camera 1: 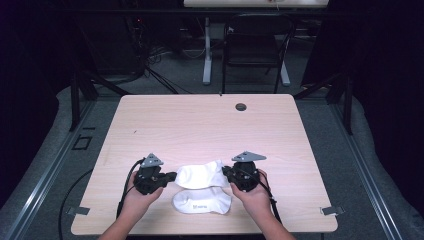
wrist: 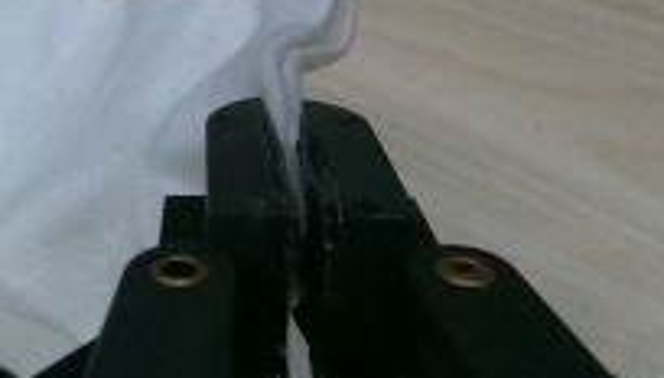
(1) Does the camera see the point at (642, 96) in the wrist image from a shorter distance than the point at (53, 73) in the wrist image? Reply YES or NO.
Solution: NO
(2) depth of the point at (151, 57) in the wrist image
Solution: 12.9 cm
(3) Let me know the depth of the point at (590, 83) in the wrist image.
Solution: 20.9 cm
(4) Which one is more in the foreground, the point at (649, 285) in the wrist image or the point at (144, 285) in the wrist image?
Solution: the point at (144, 285) in the wrist image
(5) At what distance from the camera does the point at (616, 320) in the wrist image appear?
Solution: 18.0 cm
